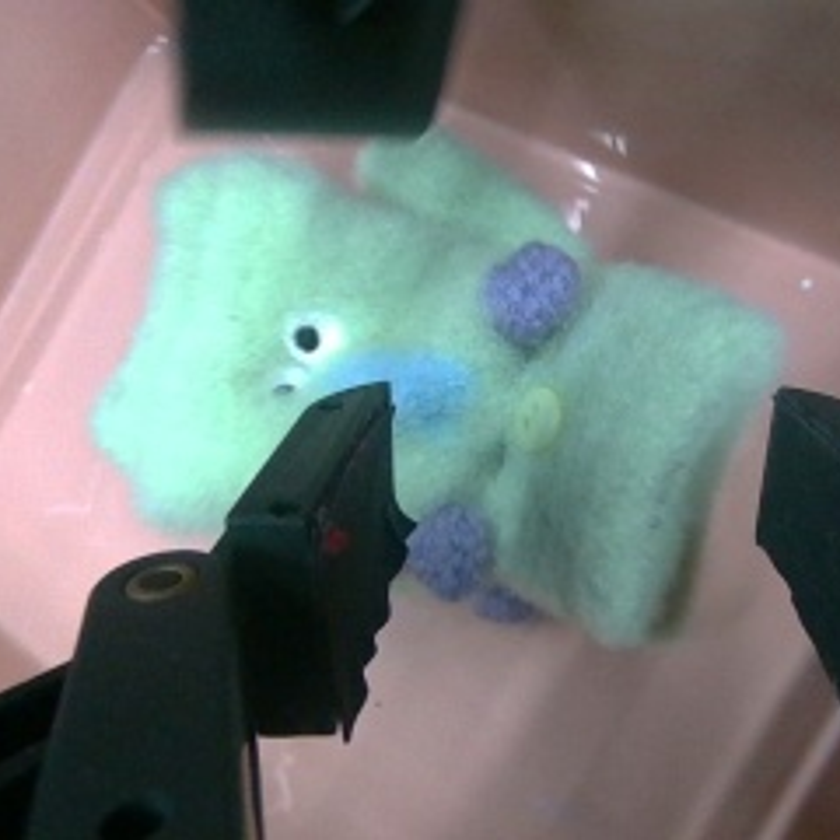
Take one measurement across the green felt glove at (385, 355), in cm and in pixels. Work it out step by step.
Real size ≈ 10.4 cm
Edge pixels: (153, 284), (725, 459)
Size in the image = sqrt((725 - 153)^2 + (459 - 284)^2) = 598 px
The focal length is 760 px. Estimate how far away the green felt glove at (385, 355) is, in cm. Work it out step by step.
Depth = focal length * real size / size in the image = 760 * 10.4 / 598 = 13.2 cm
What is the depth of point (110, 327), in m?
0.203
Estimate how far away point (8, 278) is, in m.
0.211
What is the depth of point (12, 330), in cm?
21.2
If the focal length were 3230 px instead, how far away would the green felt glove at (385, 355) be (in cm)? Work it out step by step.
Depth = focal length * real size / size in the image = 3230 * 10.4 / 598 = 56.2 cm
